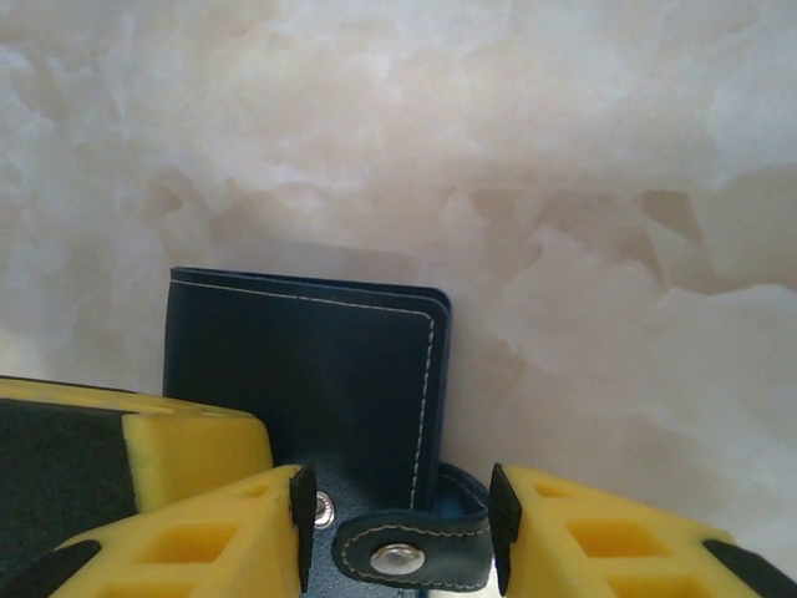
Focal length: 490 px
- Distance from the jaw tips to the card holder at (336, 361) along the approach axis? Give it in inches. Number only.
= 1.3
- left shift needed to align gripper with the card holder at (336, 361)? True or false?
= True.
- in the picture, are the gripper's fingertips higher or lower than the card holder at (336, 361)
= Lower.
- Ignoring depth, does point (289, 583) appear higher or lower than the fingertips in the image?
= Lower.
